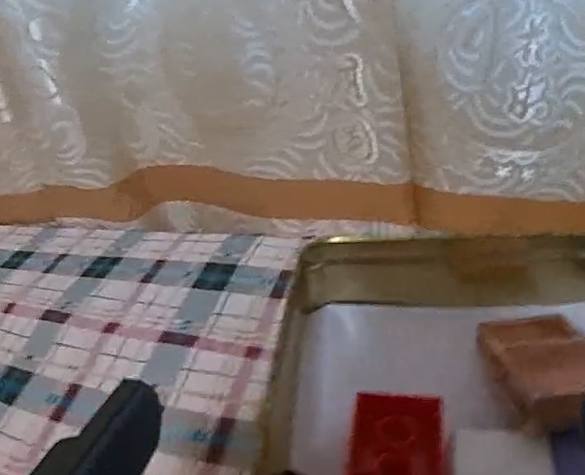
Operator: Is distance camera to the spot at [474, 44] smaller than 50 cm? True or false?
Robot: True
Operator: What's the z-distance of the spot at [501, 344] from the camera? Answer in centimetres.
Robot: Approx. 18.8 cm
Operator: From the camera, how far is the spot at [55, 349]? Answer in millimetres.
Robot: Approx. 254 mm
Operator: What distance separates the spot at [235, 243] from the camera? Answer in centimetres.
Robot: Approx. 32.6 cm
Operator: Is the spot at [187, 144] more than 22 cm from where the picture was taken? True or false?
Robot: True
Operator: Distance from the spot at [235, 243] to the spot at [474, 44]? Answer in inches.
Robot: Approx. 7.5 in
